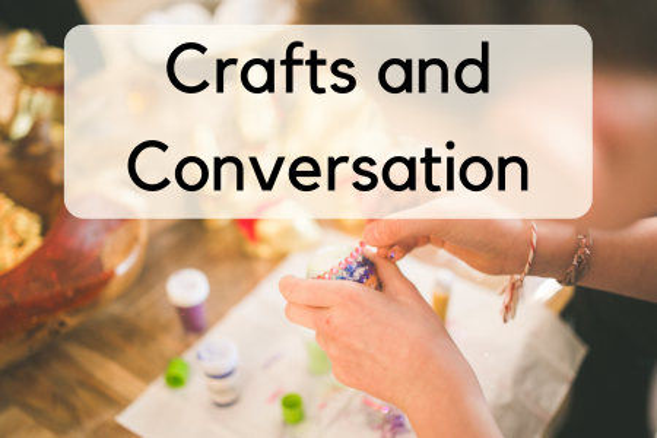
> Identify whichever of the plastic container lid at [187, 288] and the beadwork piece at [343, 266] lies farther from the camera. Answer in JSON.
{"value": "plastic container lid"}
> Compute the depth of the small bottle at [221, 370] in camera coordinates. [inches] Answer in JSON.
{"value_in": 19.3}
> Which is farther out, the surface at [291, 283] or the surface at [124, 235]? Answer in JSON.
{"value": "surface at [124, 235]"}
> What's the distance from my viewpoint to the surface at [117, 142]? [inches] Answer in JSON.
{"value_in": 29.6}
> please estimate depth for the surface at [240, 6]
[inches] Answer in JSON.
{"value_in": 28.4}
